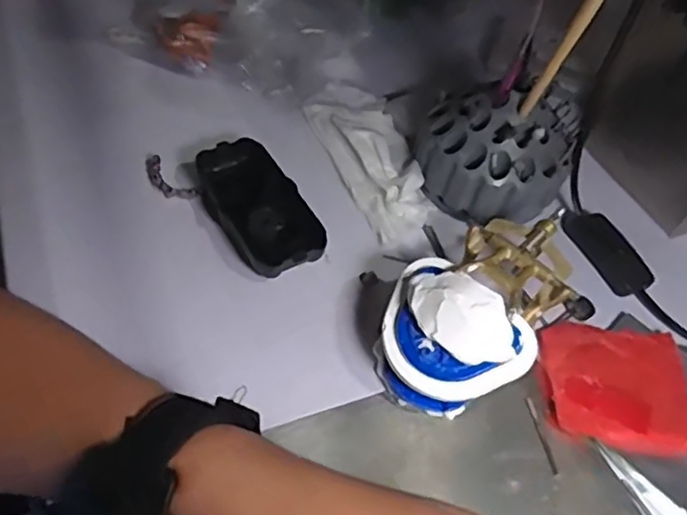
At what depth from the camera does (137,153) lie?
0.457 m

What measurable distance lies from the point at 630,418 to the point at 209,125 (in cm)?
33.6

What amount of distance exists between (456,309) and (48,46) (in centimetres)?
40.7

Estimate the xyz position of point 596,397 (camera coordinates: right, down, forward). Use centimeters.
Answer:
(14.0, 7.7, 39.6)

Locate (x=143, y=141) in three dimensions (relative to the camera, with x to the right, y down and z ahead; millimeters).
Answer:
(-153, -89, 464)

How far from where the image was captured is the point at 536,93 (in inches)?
16.14

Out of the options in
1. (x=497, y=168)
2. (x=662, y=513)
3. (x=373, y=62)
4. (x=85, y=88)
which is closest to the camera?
(x=662, y=513)

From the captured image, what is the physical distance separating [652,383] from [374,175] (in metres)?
0.213

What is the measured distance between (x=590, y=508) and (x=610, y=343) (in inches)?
4.09

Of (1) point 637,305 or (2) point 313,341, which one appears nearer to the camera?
(2) point 313,341

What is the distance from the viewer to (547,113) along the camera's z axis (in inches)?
17.45

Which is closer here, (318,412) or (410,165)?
(318,412)

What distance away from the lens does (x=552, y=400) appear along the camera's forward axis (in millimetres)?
392

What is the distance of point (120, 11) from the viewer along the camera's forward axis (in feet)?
1.758

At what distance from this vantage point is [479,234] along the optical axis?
39.9cm

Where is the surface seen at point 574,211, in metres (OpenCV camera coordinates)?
(0.159, -0.035, 0.477)

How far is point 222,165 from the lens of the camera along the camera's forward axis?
17.77 inches

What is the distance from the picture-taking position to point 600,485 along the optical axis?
371 millimetres

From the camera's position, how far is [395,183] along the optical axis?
46.6cm

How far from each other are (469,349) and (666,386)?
0.134 metres

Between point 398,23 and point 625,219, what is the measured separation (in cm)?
25.4

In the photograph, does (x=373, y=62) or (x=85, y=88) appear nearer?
(x=85, y=88)

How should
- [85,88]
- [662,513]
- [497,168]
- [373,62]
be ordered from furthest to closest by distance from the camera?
1. [373,62]
2. [85,88]
3. [497,168]
4. [662,513]
